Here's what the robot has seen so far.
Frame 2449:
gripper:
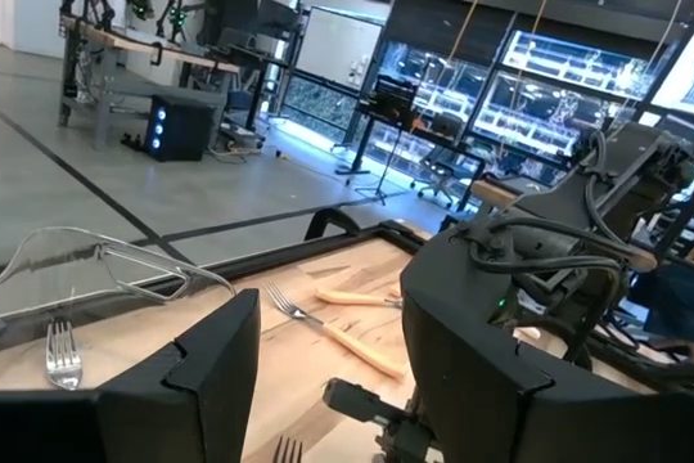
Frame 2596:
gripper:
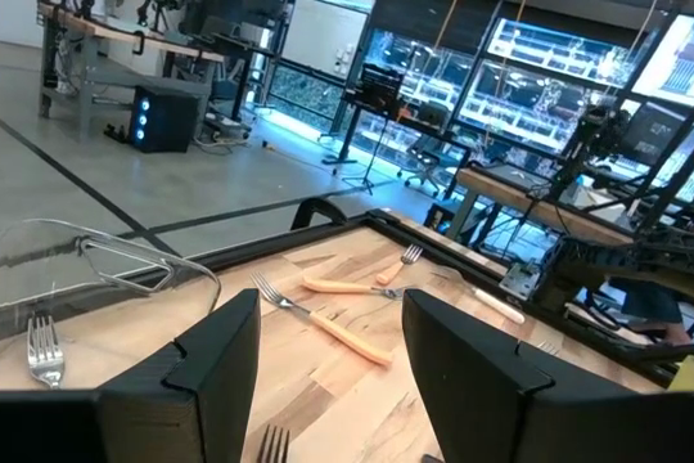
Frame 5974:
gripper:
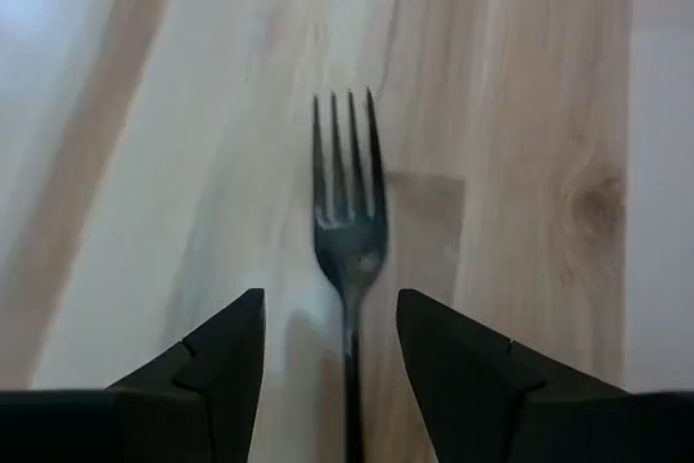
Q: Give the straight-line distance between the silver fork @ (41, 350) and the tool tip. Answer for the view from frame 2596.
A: 12.7 in
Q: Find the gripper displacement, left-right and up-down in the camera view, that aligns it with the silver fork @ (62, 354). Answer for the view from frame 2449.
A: Left by 7.9 in, then down by 6.0 in
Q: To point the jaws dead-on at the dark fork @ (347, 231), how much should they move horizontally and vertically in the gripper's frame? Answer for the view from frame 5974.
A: Right by 0.3 in, then up by 0.4 in
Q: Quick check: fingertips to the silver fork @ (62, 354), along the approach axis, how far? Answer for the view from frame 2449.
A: 7.4 in
